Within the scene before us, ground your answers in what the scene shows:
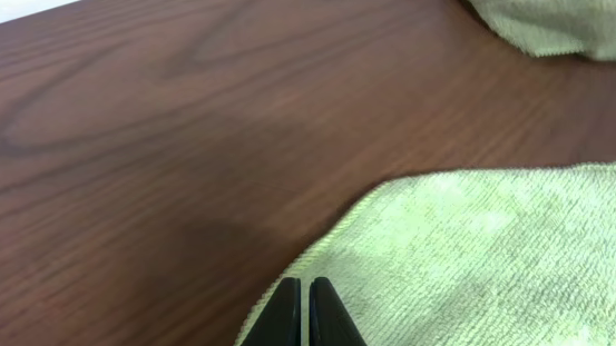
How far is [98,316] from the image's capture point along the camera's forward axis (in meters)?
0.138

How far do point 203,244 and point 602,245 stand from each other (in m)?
0.176

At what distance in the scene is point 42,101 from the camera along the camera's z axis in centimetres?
20.0

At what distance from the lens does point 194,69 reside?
22.6cm

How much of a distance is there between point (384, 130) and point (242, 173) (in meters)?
0.085

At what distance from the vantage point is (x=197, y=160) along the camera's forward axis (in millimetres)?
185

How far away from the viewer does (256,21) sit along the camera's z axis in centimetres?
26.2

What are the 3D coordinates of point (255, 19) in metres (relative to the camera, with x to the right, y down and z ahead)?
(-0.039, -0.113, 0.264)

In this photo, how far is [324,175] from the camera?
0.187 meters

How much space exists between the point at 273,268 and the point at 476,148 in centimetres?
13.4

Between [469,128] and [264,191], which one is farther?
[469,128]

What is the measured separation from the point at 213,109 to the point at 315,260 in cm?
10.9

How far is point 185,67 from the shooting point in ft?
0.744

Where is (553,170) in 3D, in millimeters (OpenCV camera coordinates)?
(121, -1, 179)

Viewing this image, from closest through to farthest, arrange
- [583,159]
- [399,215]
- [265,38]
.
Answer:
[399,215], [583,159], [265,38]

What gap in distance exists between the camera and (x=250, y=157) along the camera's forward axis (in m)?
0.190

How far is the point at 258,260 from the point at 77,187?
0.095 m

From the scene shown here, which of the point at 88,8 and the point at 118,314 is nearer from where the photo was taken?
the point at 118,314

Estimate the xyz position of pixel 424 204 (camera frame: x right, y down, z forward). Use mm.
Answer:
(53, 14, 165)

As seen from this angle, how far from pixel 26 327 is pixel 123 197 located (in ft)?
0.201

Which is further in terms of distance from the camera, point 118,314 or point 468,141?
point 468,141

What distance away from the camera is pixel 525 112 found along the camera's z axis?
227 millimetres

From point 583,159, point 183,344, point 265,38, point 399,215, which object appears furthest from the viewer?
point 265,38
